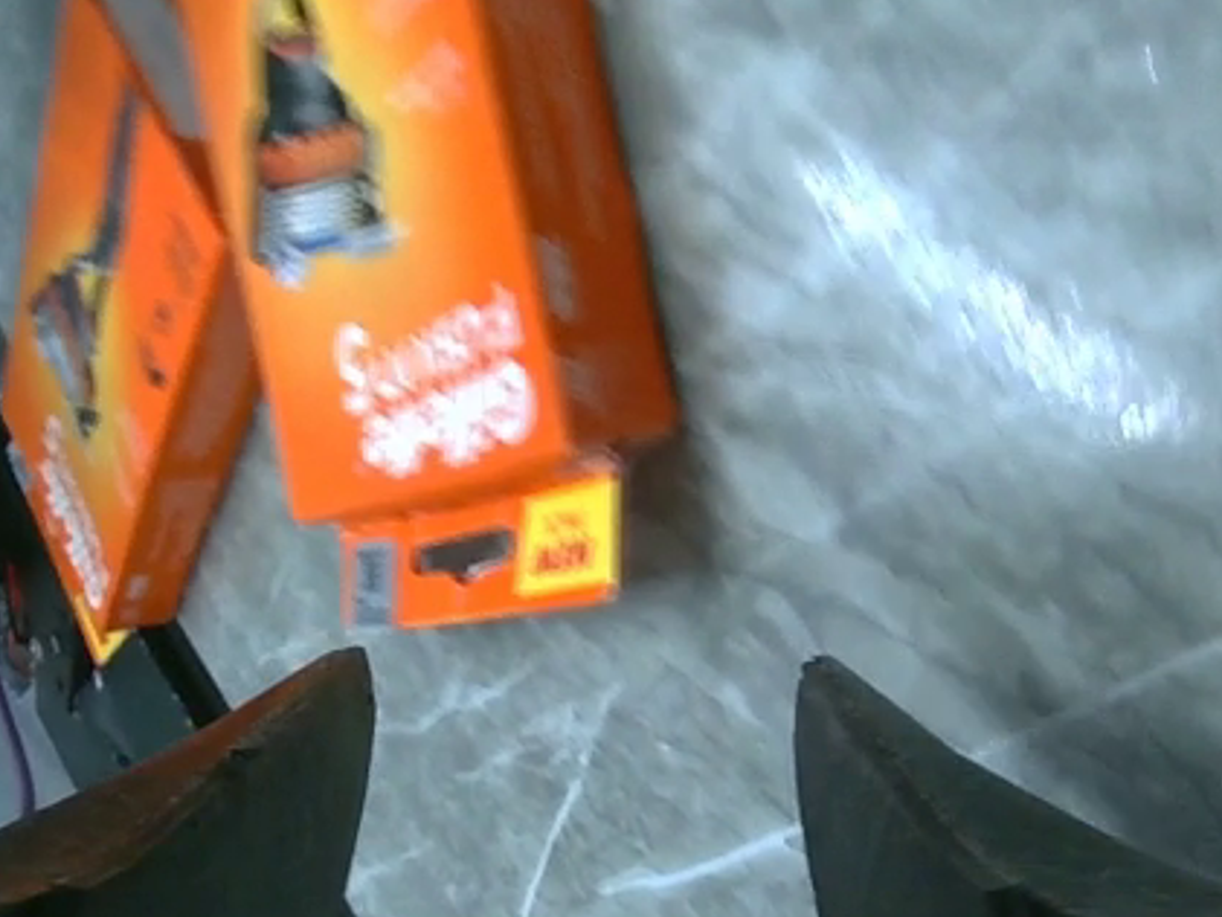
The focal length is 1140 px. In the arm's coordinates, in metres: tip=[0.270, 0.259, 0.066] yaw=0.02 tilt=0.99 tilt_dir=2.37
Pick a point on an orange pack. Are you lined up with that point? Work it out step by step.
Orange pack: pixel (126, 381)
Where the gripper would land if it went straight down: (824, 601)
Error right in the picture ~ -0.220 m
Error up in the picture ~ 0.021 m
Picture right, in the arm's axes = (cos(yaw), sin(yaw)) = (cos(0.02), sin(0.02)) = (1.000, 0.020)
Picture up, in the arm's axes = (-sin(yaw), cos(yaw)) = (-0.020, 1.000)
Move = error right * picture right + error up * picture up = -0.220 * (1.000, 0.020) + 0.021 * (-0.020, 1.000) = (-0.220, 0.017) m
New position = tip + move = (0.270, 0.259) + (-0.220, 0.017) = (0.050, 0.276) m
Distance to move = sqrt((-0.220)**2 + 0.017**2) = 0.221 m
Lined up (within 0.02 m)? 0.221 >= 0.02, so no
